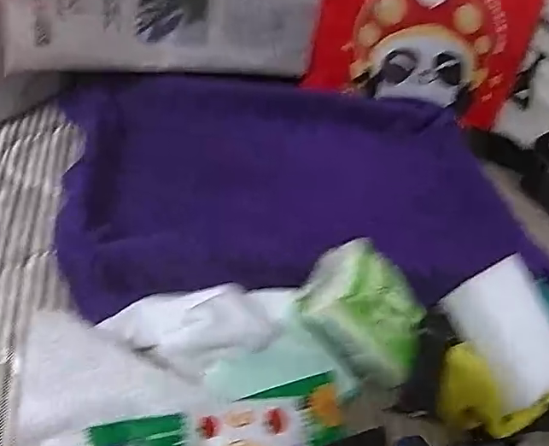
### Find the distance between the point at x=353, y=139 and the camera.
The point at x=353, y=139 sits about 47.5 cm away.

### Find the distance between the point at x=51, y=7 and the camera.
The point at x=51, y=7 sits about 33.9 cm away.

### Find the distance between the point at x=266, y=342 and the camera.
The point at x=266, y=342 sits about 24.9 cm away.

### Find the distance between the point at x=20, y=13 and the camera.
The point at x=20, y=13 sits about 31.6 cm away.

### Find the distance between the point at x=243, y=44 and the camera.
The point at x=243, y=44 sits about 43.6 cm away.

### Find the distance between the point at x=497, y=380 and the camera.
The point at x=497, y=380 sits about 27.2 cm away.

